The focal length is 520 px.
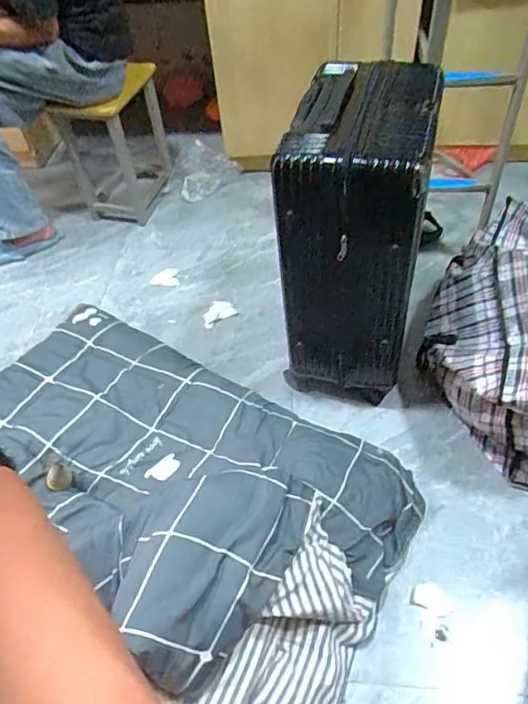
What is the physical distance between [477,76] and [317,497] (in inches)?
39.83

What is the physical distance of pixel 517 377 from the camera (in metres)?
0.948

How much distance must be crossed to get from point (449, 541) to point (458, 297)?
53.4 centimetres

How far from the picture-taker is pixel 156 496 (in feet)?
3.018

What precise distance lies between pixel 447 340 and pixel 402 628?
597mm

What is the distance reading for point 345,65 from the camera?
1.026 metres

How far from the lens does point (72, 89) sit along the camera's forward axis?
147.2 cm

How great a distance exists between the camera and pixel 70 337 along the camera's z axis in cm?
134.9

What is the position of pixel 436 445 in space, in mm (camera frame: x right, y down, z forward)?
(388, 211, 1175)

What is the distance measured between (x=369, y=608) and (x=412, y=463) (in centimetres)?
33.4

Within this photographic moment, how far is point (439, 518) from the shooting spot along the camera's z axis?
1.077 metres

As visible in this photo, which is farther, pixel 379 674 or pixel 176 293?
pixel 176 293

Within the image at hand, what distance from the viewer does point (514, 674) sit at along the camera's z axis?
900mm

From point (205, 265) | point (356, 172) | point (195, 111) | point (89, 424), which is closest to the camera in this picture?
point (356, 172)

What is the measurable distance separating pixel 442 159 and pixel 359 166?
90.9cm

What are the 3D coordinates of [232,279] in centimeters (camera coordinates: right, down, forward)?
(-9.6, -21.9, 158.8)

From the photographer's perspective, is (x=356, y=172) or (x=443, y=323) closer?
(x=356, y=172)

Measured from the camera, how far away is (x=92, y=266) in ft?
5.394

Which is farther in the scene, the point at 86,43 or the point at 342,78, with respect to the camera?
the point at 86,43

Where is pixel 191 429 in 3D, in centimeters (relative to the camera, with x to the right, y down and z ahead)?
(-15.9, 17.2, 115.2)

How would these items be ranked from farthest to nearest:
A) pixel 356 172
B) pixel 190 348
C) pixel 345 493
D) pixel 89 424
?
pixel 190 348 → pixel 89 424 → pixel 345 493 → pixel 356 172

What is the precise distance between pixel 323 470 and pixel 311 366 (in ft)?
0.968

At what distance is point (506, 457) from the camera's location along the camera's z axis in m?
1.120
